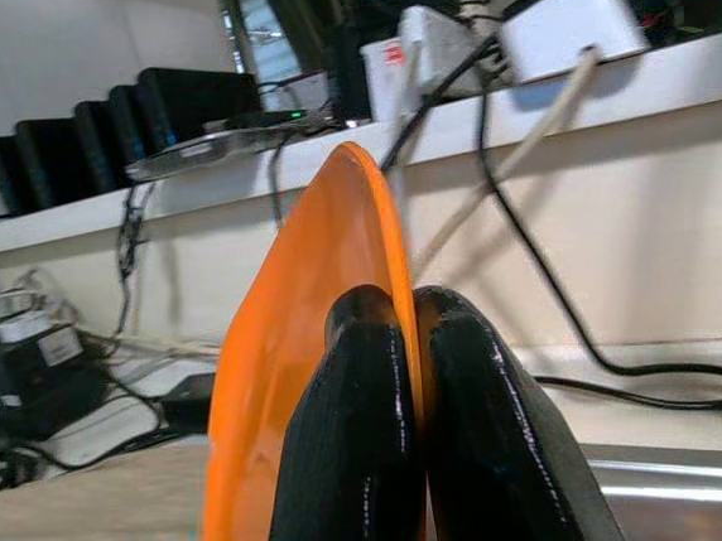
Question: How far off is point (629,138) from whoever took this picture, in mm? No need to be exact.
Answer: About 325mm

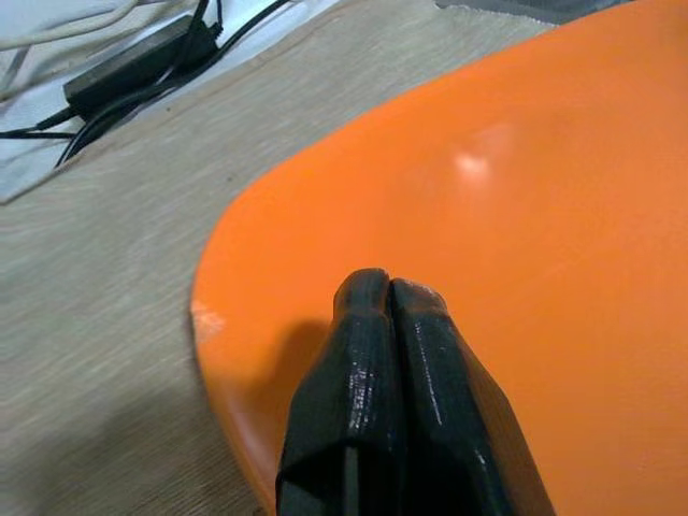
Question: How far off is point (12,407) from whoever took this picture, in mm? No need to be exact.
Answer: About 180mm

